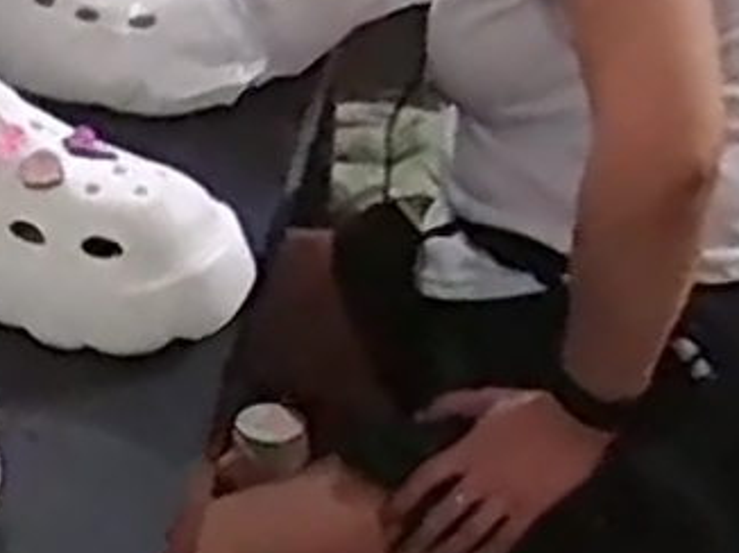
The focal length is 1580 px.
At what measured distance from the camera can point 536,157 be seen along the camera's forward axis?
3.613 feet

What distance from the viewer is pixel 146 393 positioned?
75.9cm

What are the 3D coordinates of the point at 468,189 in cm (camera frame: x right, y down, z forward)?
(7.2, -6.4, 117.7)

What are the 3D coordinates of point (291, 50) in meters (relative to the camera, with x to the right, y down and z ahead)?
(-0.052, -0.150, 1.051)

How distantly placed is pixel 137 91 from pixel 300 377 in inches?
23.94

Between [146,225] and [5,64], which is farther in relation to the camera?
[5,64]

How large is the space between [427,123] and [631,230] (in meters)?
0.94

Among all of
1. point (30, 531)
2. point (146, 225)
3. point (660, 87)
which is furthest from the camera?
point (660, 87)

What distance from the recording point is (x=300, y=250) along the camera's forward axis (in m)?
1.35

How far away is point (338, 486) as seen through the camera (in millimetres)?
1037

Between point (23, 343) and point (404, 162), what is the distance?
1.00m

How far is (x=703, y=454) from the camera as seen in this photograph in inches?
42.19

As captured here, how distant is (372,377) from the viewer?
141.5 cm

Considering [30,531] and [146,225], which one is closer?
[30,531]

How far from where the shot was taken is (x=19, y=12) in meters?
1.00

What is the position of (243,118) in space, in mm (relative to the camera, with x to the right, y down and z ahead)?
(-79, -99, 987)

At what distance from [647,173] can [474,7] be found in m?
0.19

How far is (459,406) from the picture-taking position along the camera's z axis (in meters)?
1.15

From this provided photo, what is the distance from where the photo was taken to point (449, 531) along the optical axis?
1.06 m

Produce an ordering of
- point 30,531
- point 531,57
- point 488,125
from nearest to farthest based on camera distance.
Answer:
point 30,531
point 531,57
point 488,125

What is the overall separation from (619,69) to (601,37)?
0.073ft

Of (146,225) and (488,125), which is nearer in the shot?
(146,225)

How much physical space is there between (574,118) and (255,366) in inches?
24.60
